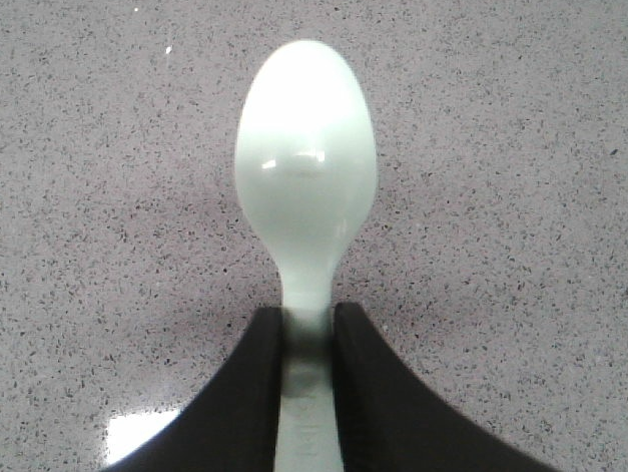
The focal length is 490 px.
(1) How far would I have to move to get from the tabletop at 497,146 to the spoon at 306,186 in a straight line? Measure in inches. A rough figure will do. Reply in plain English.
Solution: Going straight from the tabletop at 497,146 to the spoon at 306,186 covers 10 inches.
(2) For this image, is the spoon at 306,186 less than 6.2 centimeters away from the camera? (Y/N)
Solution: N
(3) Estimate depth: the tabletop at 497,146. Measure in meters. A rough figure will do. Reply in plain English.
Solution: Measured from the camera, the tabletop at 497,146 is 0.33 meters away.
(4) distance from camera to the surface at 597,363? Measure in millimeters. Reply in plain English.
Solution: The z-distance from the camera to the surface at 597,363 is 308 millimeters.
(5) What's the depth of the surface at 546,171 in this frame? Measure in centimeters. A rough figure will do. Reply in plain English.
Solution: The estimated depth of the surface at 546,171 from the camera is 33 centimeters.
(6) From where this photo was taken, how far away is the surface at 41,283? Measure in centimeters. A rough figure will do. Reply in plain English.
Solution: The surface at 41,283 appears at a camera distance of 30 centimeters.
